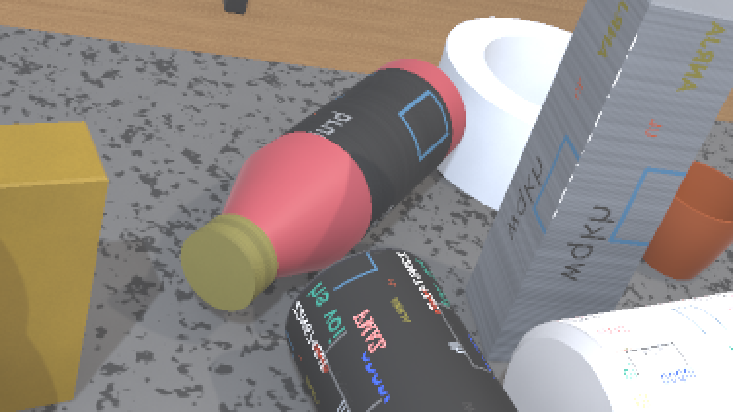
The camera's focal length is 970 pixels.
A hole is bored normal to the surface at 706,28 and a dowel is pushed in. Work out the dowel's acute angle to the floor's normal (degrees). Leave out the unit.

90

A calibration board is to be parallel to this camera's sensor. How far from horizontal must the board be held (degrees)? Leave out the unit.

54

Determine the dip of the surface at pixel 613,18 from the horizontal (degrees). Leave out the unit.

90

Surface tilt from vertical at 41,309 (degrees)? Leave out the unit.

0

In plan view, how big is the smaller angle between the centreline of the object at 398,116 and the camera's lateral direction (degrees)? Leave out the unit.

61

